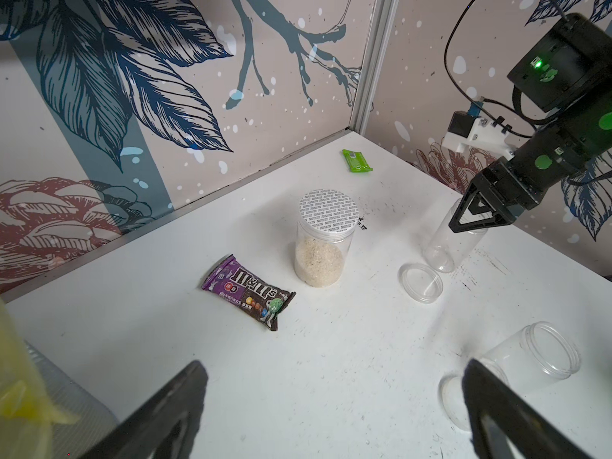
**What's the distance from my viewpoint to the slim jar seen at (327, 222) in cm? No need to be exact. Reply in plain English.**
Around 33 centimetres.

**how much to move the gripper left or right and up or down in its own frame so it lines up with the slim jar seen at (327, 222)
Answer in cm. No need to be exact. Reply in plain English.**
It's 1 centimetre to the left and 6 centimetres down.

